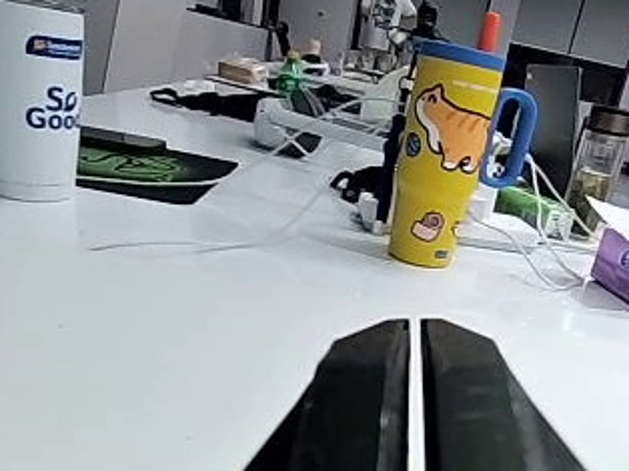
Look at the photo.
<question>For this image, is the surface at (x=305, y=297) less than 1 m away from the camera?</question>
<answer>yep</answer>
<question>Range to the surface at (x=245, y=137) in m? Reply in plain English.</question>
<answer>Looks like 1.154 m.</answer>
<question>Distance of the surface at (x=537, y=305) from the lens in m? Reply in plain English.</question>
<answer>Close to 0.533 m.</answer>
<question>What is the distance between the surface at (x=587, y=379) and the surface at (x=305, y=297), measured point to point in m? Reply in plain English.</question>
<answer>roughly 0.214 m</answer>
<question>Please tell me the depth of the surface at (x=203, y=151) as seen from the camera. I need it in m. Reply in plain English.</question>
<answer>Approximately 0.956 m.</answer>
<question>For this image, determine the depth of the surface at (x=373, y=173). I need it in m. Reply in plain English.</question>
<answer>It's roughly 0.828 m from the lens.</answer>
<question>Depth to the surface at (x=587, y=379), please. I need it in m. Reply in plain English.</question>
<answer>Estimated at 0.392 m.</answer>
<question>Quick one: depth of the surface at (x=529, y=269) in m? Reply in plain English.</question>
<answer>Roughly 0.643 m.</answer>
